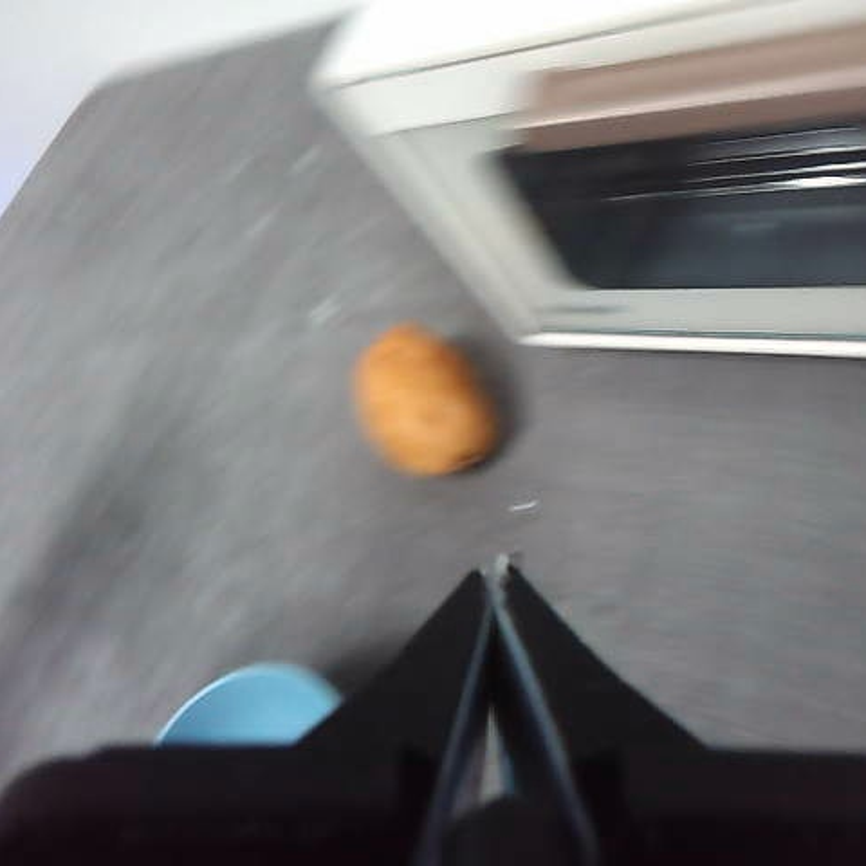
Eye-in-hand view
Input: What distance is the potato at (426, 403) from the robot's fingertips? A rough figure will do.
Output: about 27 centimeters
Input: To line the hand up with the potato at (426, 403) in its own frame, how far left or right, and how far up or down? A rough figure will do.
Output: left by 4 centimeters, then down by 6 centimeters
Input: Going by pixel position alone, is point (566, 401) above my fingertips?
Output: yes
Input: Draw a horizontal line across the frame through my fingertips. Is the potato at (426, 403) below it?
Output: no
